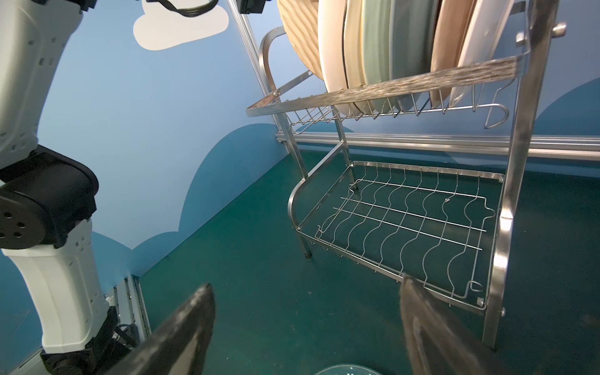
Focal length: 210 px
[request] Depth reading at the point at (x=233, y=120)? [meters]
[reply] ~0.824 metres
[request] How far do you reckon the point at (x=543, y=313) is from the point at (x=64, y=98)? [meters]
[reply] ~0.995 metres
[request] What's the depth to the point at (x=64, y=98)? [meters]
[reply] ~0.517 metres
